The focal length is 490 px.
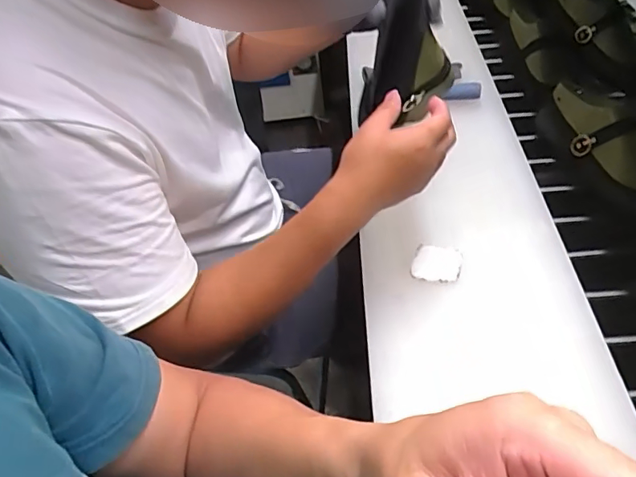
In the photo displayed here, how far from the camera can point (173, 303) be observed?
47.2 centimetres

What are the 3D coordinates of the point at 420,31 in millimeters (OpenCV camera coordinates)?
(111, -223, 526)

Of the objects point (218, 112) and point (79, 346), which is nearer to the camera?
point (79, 346)

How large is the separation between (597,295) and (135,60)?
575 millimetres

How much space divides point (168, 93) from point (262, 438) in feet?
1.114

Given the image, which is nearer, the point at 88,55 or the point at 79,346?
the point at 79,346

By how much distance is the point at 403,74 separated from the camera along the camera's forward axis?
60.1 centimetres

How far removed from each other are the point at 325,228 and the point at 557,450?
0.349 m

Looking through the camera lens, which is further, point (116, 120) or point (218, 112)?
point (218, 112)

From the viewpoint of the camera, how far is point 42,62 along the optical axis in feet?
1.211

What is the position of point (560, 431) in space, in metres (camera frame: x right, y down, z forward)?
(0.080, 0.064, 0.159)

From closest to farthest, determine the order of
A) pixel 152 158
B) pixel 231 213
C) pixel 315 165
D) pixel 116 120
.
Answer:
pixel 116 120, pixel 152 158, pixel 231 213, pixel 315 165

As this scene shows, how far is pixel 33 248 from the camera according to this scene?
39.5 centimetres

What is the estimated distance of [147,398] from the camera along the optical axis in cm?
33.2

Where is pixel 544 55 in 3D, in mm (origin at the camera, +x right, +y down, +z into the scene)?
(391, -315, 832)

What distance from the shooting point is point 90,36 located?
0.410 meters

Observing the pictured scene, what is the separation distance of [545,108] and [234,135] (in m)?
0.490

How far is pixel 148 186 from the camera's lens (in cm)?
44.3

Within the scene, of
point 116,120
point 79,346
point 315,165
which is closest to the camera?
point 79,346

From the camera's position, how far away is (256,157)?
0.740 meters

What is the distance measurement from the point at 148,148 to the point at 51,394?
22.8 cm

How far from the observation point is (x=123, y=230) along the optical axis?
42.5cm

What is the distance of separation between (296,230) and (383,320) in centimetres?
16.5
